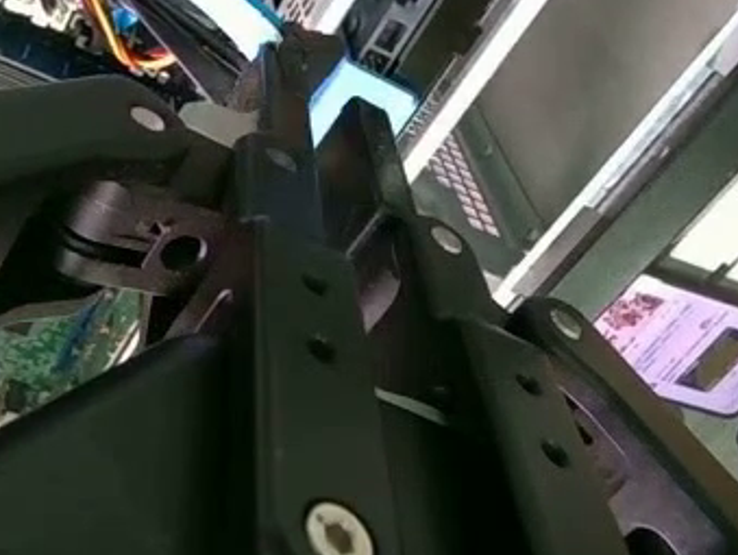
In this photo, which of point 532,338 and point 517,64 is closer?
point 532,338

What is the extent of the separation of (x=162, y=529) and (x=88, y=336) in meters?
0.356

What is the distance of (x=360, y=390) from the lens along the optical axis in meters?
0.084

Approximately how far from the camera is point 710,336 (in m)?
0.509

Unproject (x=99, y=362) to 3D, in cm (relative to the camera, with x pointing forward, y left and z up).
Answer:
(37.5, 11.9, -3.8)

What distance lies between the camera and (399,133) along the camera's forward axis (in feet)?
0.735

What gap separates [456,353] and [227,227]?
32 millimetres

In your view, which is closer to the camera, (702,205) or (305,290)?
(305,290)

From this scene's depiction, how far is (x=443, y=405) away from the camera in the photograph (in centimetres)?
10.3

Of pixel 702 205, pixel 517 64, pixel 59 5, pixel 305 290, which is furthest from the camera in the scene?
pixel 517 64

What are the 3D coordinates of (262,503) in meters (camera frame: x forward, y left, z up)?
(0.067, 0.008, -0.017)

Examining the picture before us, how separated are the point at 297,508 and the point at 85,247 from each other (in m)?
0.054

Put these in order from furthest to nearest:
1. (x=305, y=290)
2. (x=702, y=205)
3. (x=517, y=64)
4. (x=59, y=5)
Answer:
(x=517, y=64), (x=59, y=5), (x=702, y=205), (x=305, y=290)

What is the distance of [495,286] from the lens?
0.819ft

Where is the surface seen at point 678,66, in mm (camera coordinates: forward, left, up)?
(243, -84, 58)

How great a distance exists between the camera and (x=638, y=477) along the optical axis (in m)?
0.115

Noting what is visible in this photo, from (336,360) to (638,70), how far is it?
0.203 metres

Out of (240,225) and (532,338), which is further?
(532,338)

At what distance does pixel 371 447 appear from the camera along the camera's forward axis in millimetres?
79

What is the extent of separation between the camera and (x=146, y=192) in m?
0.107

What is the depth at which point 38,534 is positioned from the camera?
0.209 feet

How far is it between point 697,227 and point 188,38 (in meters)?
0.305

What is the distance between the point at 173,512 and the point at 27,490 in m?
0.012
